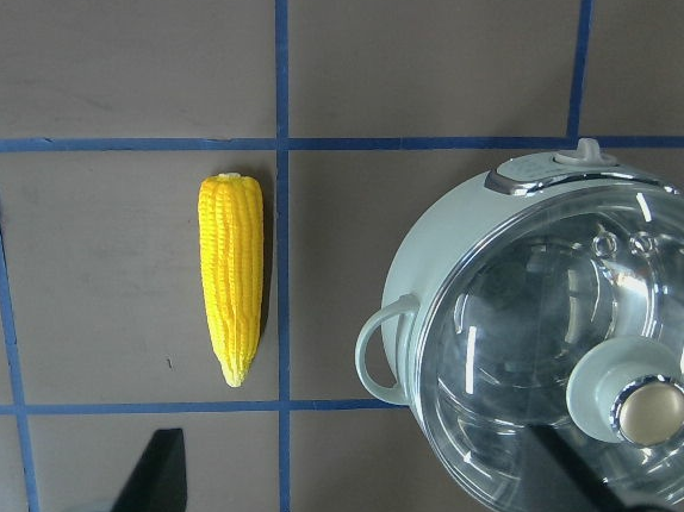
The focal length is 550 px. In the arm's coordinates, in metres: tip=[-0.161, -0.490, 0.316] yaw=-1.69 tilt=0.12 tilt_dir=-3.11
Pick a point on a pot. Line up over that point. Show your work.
Pot: at (532, 310)
Spot straight below the gripper: (313, 226)
Offset right in the picture ≈ 0.169 m
Offset up in the picture ≈ -0.057 m
Picture right, in the arm's axes = (cos(yaw), sin(yaw)) = (cos(-1.69), sin(-1.69)) = (-0.119, -0.993)
Picture up, in the arm's axes = (-sin(yaw), cos(yaw)) = (0.993, -0.119)
Move = offset right * picture right + offset up * picture up = 0.169 * (-0.119, -0.993) + (-0.057) * (0.993, -0.119) = (-0.077, -0.161) m
Goal = tip + move = (-0.161, -0.490) + (-0.077, -0.161) = (-0.238, -0.651) m
Distance to move = sqrt((-0.077)^2 + (-0.161)^2) = 0.178 m
Lined up before the move (within 0.02 m)? 0.178 >= 0.02, so no
